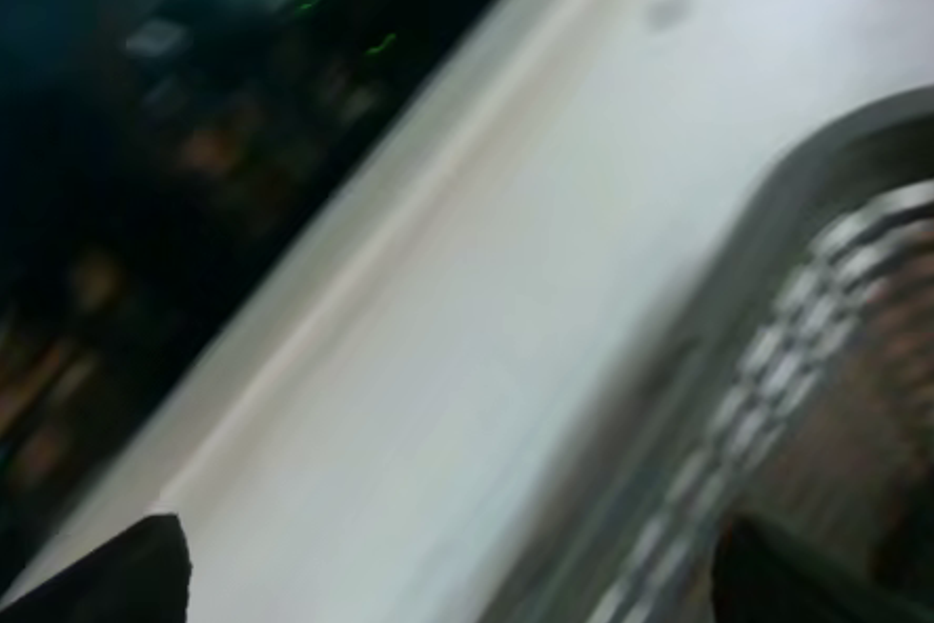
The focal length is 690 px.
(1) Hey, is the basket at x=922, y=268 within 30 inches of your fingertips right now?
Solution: yes
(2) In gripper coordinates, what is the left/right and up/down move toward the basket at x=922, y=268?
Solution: 9.4 inches right; 2.5 inches down
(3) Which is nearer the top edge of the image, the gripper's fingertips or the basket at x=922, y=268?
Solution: the basket at x=922, y=268
